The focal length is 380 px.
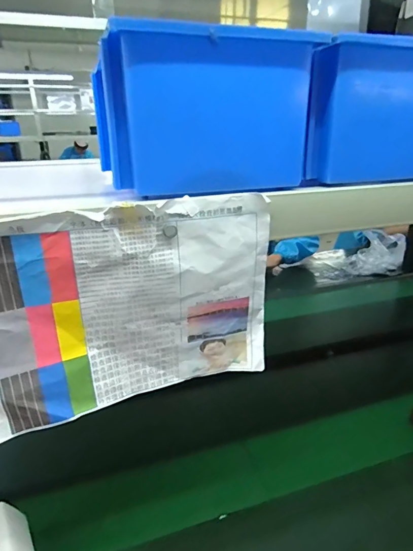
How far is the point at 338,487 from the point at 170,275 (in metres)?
0.474

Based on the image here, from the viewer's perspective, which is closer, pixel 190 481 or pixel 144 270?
pixel 144 270

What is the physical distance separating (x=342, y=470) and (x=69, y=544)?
0.430 meters

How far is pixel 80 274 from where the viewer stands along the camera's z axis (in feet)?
1.176

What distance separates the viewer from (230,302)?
0.424 metres

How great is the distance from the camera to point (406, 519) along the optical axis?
1.948 ft

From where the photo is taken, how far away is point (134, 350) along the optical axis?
1.347 feet

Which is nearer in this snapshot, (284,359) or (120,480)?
(120,480)

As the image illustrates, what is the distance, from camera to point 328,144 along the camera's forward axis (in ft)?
1.360

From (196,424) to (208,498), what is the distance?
18.3cm

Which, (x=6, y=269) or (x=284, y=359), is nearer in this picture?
(x=6, y=269)

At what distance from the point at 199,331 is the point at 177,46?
28.1cm

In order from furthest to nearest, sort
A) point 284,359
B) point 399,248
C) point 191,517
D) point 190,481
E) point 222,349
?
1. point 399,248
2. point 284,359
3. point 190,481
4. point 191,517
5. point 222,349

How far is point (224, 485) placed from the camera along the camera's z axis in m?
0.611

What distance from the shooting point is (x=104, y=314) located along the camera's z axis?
1.250 feet

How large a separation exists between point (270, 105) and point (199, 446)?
585 millimetres

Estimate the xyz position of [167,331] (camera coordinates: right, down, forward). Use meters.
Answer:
(-0.043, 0.062, 0.414)

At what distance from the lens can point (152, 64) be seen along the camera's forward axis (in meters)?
0.330

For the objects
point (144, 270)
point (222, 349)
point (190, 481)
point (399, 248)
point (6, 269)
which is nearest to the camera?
point (6, 269)

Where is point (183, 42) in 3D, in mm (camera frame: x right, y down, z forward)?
(-19, -201, 325)

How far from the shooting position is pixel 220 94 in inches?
14.64

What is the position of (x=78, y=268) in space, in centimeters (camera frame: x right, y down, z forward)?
(-12.1, -0.6, 35.5)

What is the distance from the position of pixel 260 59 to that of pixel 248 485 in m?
0.600
